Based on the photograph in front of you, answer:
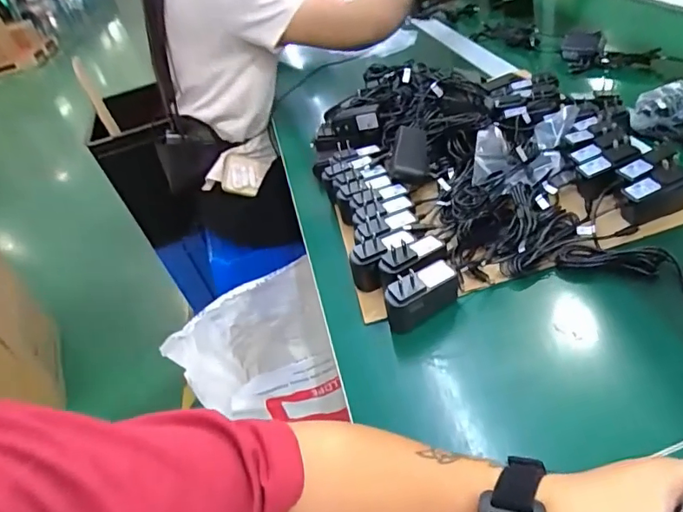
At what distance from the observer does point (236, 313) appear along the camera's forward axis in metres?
0.950

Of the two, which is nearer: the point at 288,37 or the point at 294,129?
the point at 288,37

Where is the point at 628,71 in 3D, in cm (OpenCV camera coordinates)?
(49.3, -31.7, 80.1)

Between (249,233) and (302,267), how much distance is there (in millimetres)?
214

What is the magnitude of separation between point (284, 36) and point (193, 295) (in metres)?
0.963

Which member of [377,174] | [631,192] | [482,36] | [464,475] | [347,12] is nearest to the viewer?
[464,475]

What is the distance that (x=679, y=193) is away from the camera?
1.555ft

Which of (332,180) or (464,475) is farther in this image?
(332,180)

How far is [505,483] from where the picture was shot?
0.274 metres

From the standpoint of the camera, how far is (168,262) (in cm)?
163.3

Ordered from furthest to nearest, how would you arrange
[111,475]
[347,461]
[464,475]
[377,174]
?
[377,174] > [347,461] > [464,475] > [111,475]

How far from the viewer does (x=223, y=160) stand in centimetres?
103.7

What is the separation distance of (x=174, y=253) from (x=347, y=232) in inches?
42.99

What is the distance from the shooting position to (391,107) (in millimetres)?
715

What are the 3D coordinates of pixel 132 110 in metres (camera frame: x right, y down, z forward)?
(-0.613, -0.434, 1.575)

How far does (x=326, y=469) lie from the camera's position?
333mm

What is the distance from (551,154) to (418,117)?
0.193 meters

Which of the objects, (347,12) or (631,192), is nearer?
(631,192)

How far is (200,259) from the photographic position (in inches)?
62.12

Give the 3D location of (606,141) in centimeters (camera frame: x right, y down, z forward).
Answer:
(30.6, -13.3, 54.6)

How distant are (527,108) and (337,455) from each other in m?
0.530

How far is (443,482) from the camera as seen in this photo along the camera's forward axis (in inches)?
11.71

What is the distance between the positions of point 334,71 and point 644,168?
66.4 cm
